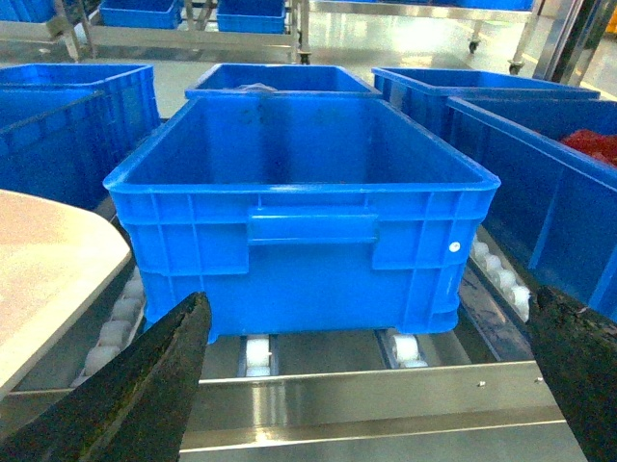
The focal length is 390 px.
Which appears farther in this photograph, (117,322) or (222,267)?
(117,322)

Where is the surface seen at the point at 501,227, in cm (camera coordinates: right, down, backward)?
(27.5, -1.8, -57.6)

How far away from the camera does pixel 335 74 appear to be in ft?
3.293

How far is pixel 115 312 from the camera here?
0.432 metres

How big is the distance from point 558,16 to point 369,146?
2.213ft

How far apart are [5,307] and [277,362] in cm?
21.6

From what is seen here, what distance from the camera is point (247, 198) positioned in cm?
29.7

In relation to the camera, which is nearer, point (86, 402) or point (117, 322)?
point (86, 402)

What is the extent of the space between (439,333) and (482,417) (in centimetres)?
8.9

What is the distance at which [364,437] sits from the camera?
362mm

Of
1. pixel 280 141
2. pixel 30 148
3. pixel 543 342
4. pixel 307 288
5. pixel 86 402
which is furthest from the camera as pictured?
pixel 280 141

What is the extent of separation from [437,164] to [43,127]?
1.667 feet

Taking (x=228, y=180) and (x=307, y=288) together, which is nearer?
(x=307, y=288)

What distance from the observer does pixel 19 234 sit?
1.008ft

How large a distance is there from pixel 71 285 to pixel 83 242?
0.042 metres

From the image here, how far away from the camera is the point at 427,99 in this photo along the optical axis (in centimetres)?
77.8

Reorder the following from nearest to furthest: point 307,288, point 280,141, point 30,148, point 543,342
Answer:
point 543,342
point 307,288
point 30,148
point 280,141

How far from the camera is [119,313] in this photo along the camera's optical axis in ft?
1.410

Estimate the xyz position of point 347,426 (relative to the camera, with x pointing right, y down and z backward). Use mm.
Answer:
(29, 179, -368)

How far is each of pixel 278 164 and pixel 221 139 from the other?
109 mm

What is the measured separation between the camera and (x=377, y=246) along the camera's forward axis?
335mm

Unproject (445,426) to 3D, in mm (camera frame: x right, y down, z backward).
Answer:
(123, 181, -370)

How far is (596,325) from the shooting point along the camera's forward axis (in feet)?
0.256
